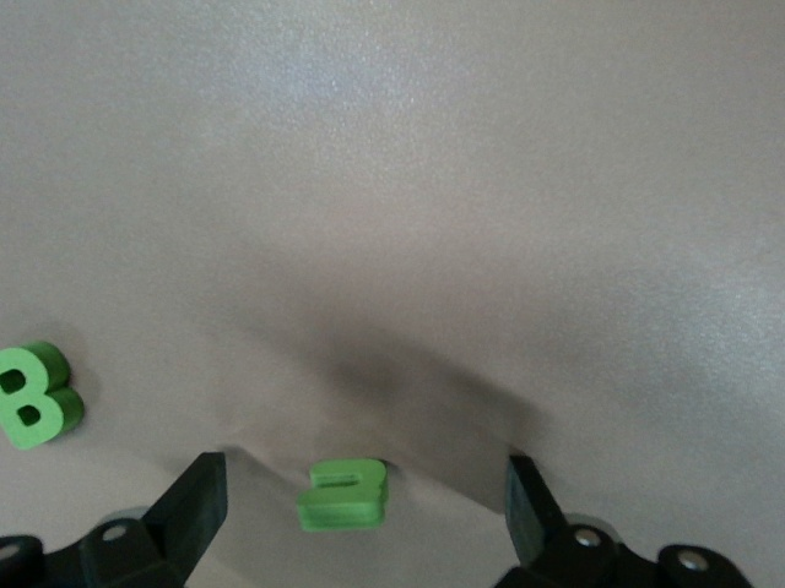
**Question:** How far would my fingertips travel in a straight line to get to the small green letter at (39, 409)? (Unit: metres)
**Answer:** 0.106 metres

